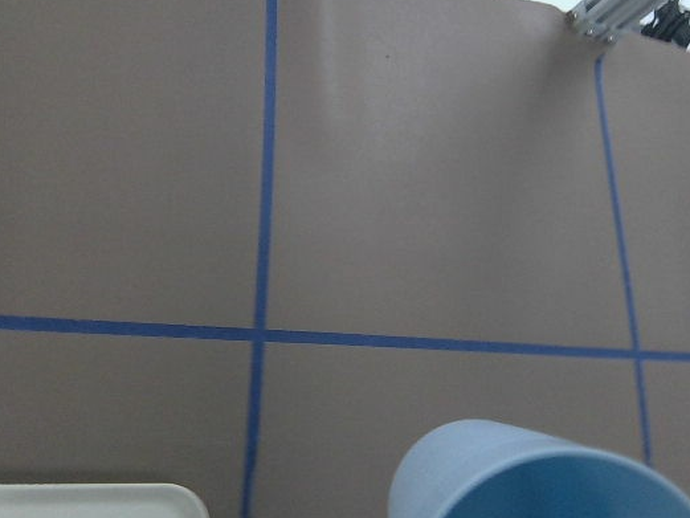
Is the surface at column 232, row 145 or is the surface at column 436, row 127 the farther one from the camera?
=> surface at column 436, row 127
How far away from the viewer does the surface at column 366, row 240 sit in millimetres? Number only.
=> 570
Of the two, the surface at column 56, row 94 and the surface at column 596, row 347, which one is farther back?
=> surface at column 596, row 347
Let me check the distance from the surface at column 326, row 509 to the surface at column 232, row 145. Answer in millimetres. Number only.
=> 313
